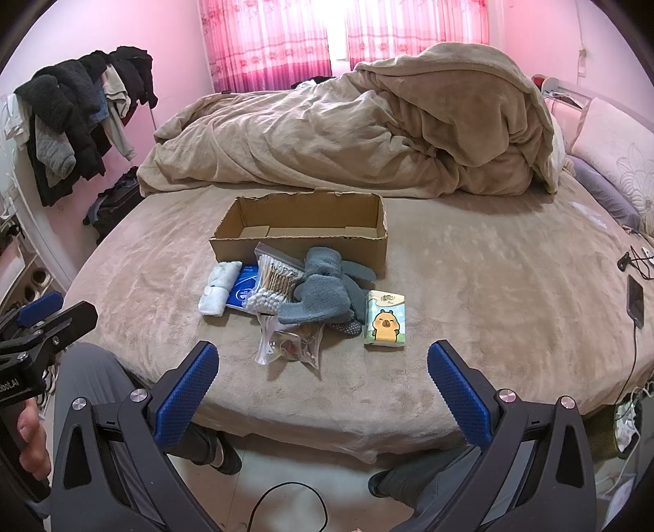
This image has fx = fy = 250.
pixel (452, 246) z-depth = 39.7 centimeters
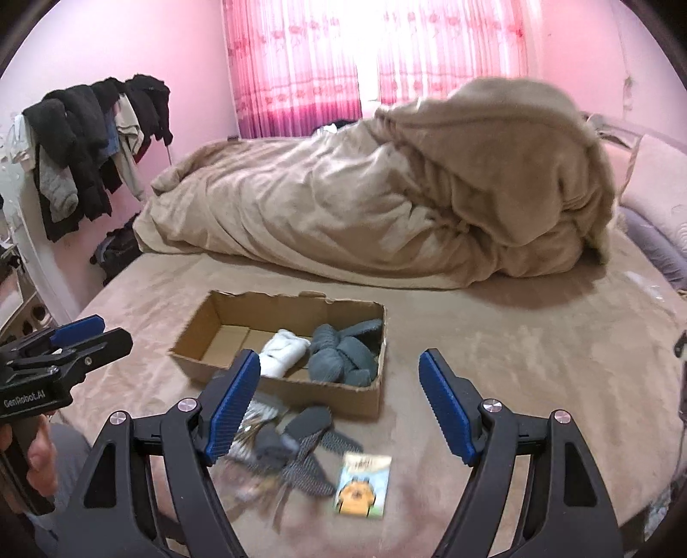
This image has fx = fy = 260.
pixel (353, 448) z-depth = 23.6 centimeters
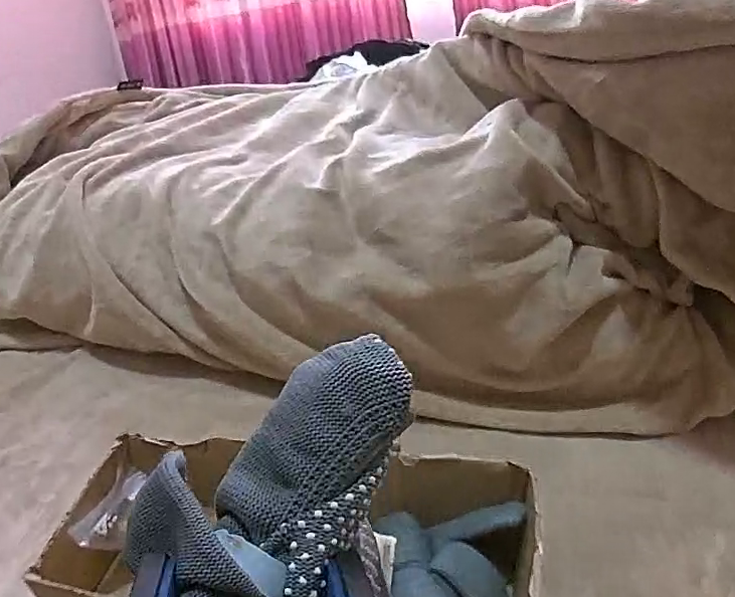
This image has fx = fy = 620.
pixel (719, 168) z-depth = 35.1 centimeters
